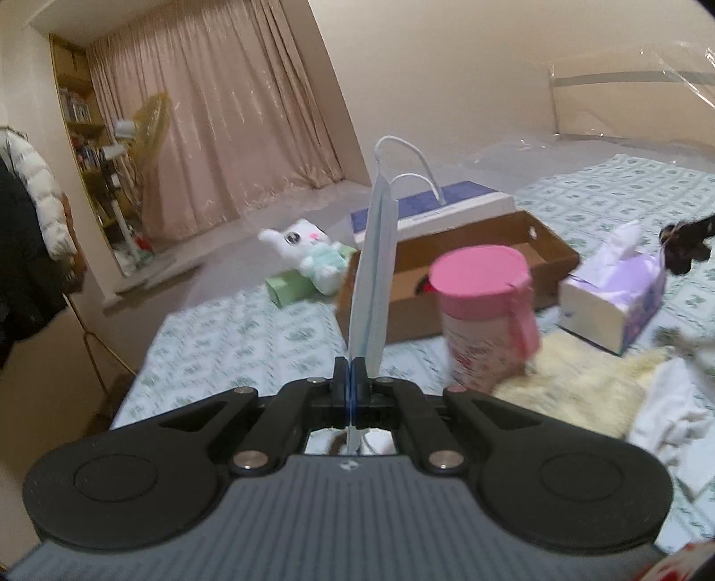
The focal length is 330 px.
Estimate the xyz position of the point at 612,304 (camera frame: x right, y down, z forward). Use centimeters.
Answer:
(26.7, 2.1, 25.9)

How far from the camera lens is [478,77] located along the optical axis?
1.37 metres

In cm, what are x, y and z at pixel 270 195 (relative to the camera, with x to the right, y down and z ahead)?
(-51.9, -58.1, 211.4)

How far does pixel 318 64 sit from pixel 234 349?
150.7 cm

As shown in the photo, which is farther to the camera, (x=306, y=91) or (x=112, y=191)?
(x=306, y=91)

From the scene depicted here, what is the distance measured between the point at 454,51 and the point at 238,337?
5.298 ft

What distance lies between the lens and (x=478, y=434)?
0.225 ft

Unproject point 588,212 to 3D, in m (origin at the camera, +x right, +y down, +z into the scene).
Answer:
(0.518, -0.152, 0.576)

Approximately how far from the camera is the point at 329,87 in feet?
4.78

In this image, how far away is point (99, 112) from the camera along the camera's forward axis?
1601 millimetres

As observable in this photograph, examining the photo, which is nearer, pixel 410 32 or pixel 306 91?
pixel 410 32

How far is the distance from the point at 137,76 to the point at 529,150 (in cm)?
241.6

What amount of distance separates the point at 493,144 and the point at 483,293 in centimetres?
158.6

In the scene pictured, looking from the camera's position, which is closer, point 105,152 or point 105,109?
point 105,152

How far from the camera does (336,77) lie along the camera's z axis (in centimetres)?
126.9

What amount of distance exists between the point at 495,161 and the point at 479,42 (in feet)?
2.45

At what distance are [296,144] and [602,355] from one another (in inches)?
81.73

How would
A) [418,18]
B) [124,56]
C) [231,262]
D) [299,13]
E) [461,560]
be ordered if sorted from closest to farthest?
[461,560] → [231,262] → [418,18] → [299,13] → [124,56]

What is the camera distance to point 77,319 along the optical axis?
1.16 m

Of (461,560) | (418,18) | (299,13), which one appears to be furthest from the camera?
(299,13)

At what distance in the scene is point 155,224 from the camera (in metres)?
1.99

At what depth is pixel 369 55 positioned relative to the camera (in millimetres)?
1252

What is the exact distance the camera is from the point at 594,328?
0.29 meters
